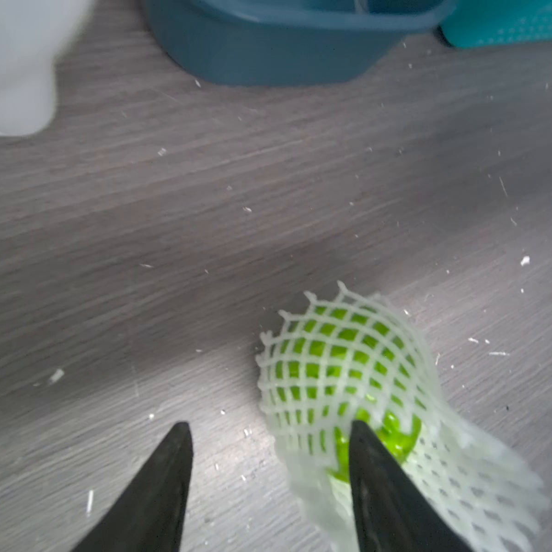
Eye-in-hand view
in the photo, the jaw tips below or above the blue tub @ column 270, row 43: below
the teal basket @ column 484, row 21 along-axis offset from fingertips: 17.4 centimetres
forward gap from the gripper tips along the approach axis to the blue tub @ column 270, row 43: 9.0 centimetres
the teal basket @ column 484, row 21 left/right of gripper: right
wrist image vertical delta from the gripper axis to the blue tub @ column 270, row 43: up by 10.7 centimetres
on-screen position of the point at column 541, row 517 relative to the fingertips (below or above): below
